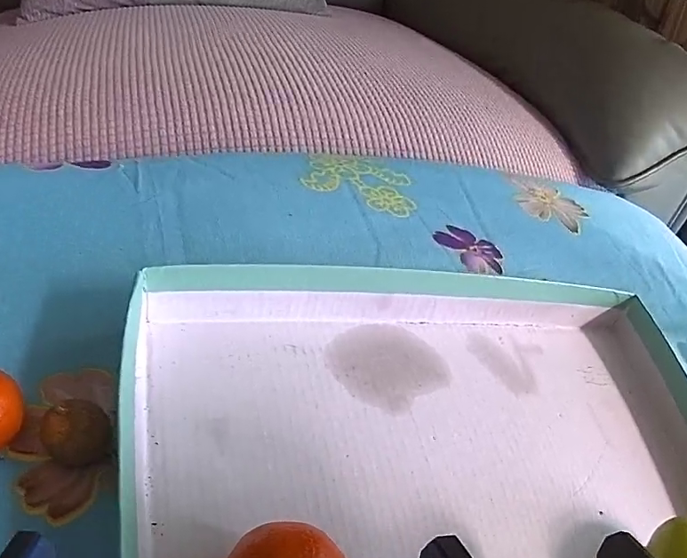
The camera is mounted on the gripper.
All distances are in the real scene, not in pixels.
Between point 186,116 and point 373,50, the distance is 293 millimetres.
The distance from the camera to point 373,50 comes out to 608 millimetres.
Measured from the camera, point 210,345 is 232 millimetres away.
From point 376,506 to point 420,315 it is 109 millimetres.
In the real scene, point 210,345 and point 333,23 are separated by 584 millimetres, point to point.
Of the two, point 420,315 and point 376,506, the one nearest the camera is point 376,506.
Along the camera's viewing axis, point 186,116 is 408 millimetres out.
